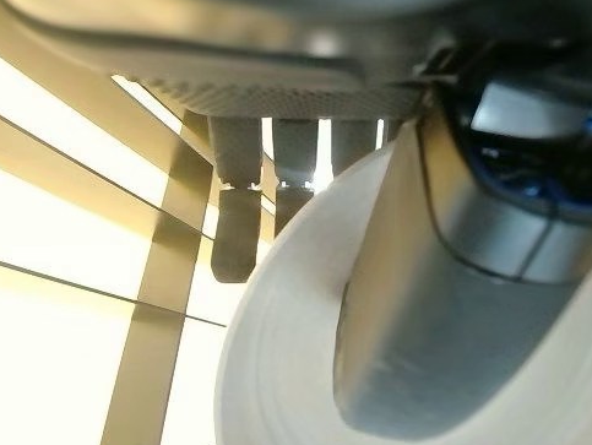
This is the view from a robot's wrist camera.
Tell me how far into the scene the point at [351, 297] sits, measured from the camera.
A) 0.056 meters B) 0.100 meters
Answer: B)
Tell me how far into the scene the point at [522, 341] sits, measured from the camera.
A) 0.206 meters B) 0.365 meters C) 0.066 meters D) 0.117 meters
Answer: C)
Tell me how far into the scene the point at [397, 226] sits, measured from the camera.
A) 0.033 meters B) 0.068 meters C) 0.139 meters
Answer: B)
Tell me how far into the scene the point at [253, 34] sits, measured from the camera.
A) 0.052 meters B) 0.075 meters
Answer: A)
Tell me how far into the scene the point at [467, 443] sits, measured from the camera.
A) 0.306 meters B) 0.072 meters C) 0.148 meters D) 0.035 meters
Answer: C)
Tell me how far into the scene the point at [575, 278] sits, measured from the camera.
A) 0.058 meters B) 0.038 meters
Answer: A)
